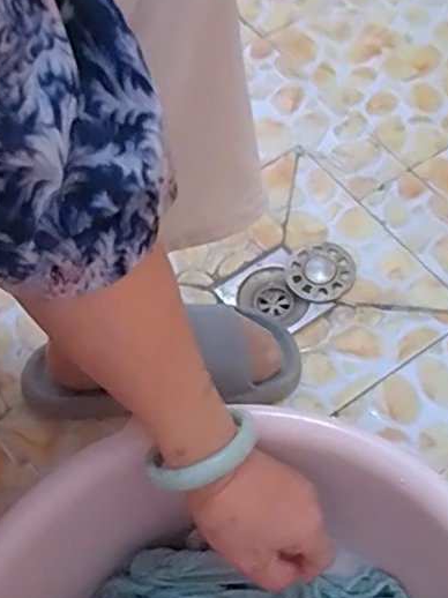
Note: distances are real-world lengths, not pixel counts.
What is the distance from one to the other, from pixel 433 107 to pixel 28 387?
23.34 inches

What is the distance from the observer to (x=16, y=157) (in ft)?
0.837

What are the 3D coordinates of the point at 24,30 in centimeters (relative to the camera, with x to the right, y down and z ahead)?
(-7.5, -10.0, 26.3)

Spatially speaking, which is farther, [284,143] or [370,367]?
[284,143]

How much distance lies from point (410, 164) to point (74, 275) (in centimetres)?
57.0

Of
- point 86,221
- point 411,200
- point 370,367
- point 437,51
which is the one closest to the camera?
point 86,221

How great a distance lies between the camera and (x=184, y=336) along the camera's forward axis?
1.191 feet

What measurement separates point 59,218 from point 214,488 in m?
0.189

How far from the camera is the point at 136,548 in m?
0.513

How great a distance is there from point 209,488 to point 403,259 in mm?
417

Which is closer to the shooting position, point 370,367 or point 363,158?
point 370,367

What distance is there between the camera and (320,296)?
705 millimetres

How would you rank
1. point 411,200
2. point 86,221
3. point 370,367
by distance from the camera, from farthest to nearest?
point 411,200
point 370,367
point 86,221

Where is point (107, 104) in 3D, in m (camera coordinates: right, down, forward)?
(-0.050, -0.084, 0.300)

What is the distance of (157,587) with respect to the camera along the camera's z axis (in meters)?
0.473

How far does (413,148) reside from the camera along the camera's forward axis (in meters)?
0.801

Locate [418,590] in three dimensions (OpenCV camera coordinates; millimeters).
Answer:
(151, 227, 474)

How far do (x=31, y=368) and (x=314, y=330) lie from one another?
28.8 cm

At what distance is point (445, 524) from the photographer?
0.413 metres

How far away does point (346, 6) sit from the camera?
943mm

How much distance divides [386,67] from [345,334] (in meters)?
0.404

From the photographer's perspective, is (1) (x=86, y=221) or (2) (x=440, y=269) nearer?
(1) (x=86, y=221)

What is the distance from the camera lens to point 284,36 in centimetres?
91.2
